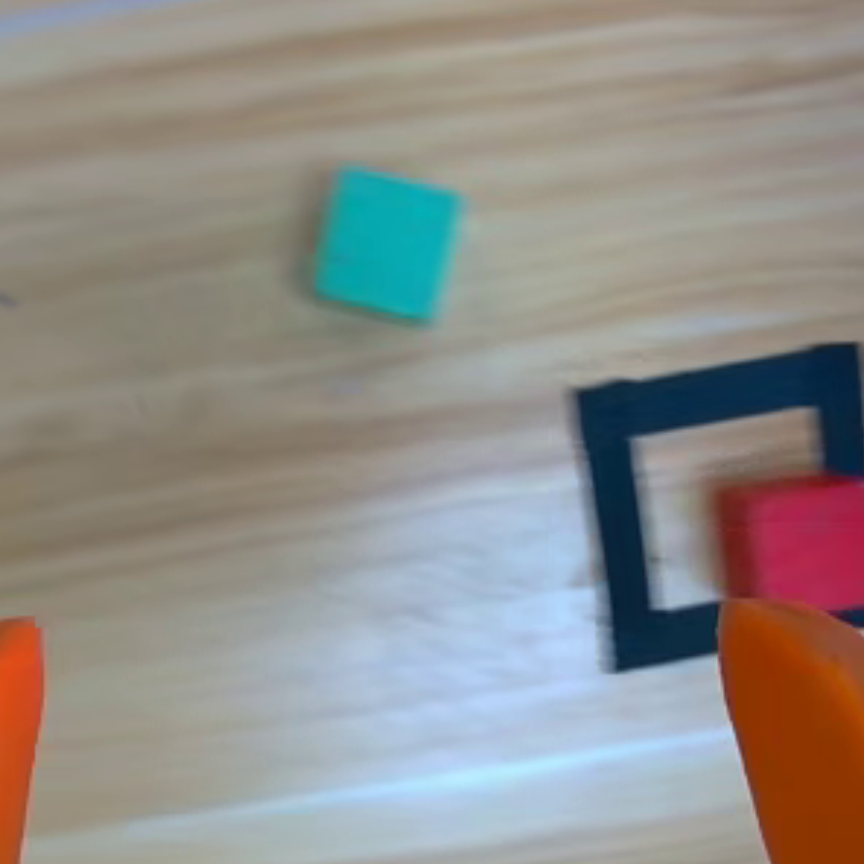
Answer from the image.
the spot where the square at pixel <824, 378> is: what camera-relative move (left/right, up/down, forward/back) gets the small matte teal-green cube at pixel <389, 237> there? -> Right 154 millimetres, then down 35 millimetres, then forward 44 millimetres.
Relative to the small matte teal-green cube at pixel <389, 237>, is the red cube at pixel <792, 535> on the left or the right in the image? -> Right.
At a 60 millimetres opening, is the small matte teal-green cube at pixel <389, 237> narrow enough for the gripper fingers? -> Yes.
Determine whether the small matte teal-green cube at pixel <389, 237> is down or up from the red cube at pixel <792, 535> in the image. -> Up.
